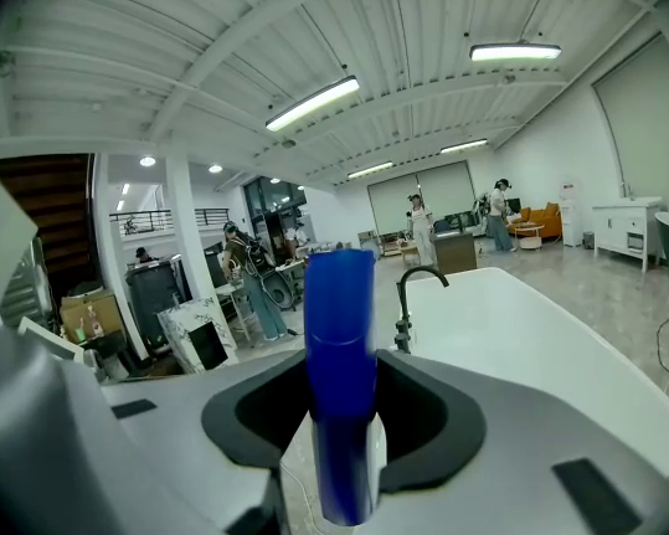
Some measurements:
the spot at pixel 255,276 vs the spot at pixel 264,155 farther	the spot at pixel 264,155
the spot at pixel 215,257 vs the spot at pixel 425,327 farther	the spot at pixel 215,257
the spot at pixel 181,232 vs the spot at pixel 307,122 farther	the spot at pixel 307,122
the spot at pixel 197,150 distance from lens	2.13 m
